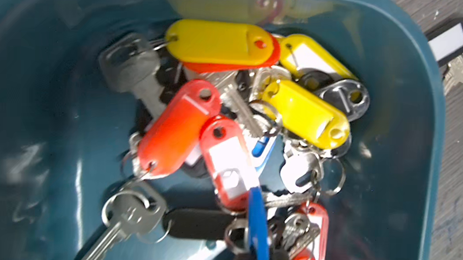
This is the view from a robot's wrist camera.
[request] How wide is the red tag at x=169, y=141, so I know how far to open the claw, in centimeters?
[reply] 2.0 centimeters
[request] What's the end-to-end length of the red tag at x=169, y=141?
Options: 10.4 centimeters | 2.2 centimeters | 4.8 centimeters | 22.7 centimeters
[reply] 4.8 centimeters
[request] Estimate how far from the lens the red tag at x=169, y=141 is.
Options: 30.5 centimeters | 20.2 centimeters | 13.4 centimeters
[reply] 13.4 centimeters
